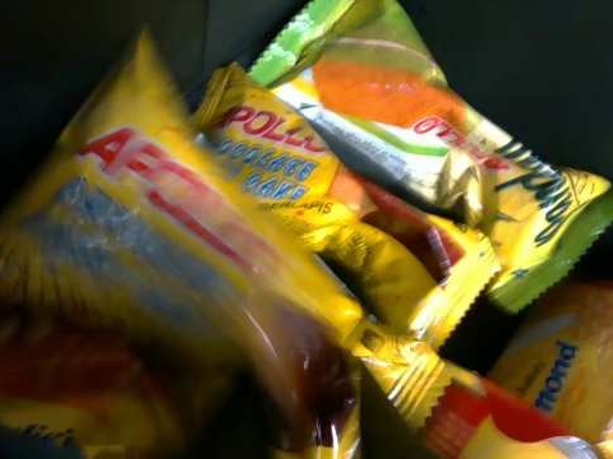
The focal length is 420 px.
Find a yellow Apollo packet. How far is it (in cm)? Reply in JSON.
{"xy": [419, 262], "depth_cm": 11.2}
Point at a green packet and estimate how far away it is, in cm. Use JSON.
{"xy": [348, 65], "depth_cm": 12.8}
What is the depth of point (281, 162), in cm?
11.3
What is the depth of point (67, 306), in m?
0.09
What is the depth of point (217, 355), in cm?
8.1
